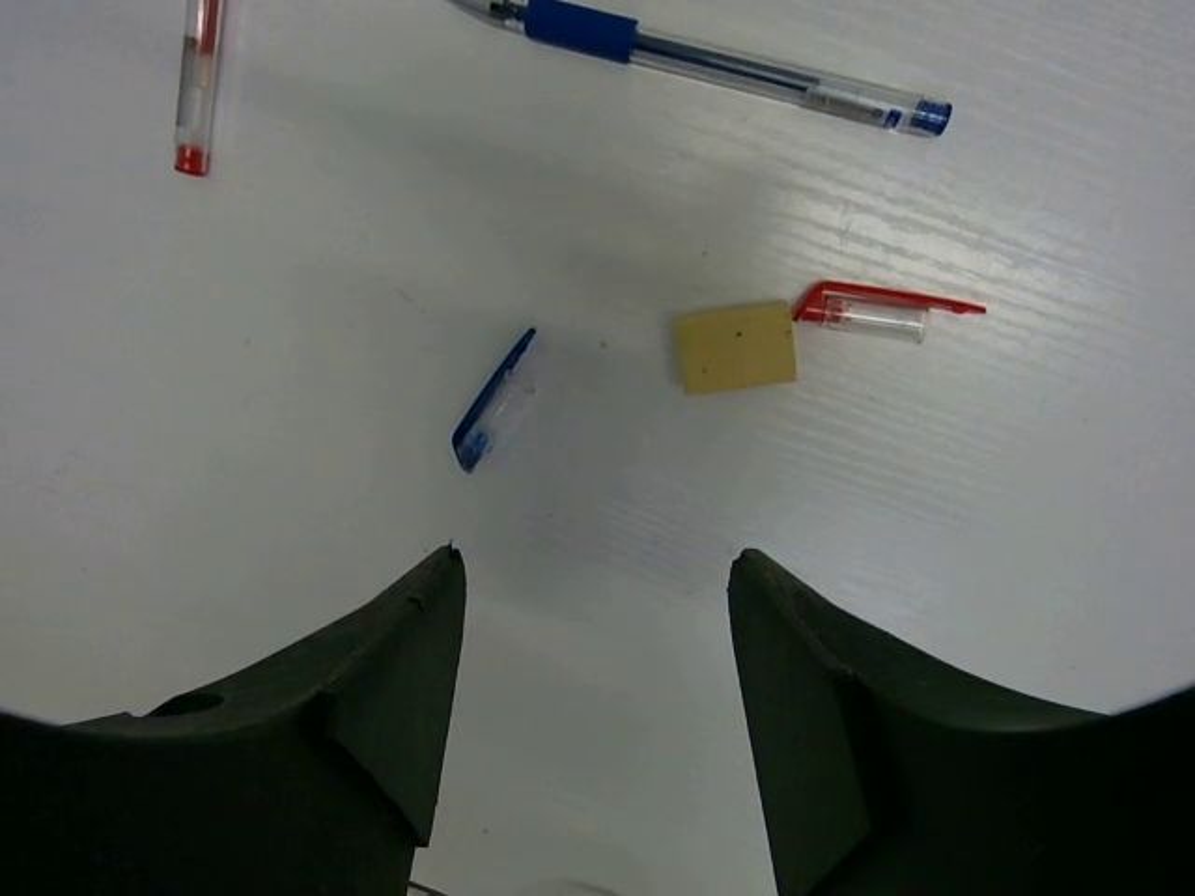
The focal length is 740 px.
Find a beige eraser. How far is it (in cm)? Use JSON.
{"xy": [740, 346], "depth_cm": 20.6}
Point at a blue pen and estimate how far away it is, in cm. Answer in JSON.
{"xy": [570, 27], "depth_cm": 19.3}
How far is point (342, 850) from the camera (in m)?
0.08
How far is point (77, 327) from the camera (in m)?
0.25
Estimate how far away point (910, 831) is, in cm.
6.4
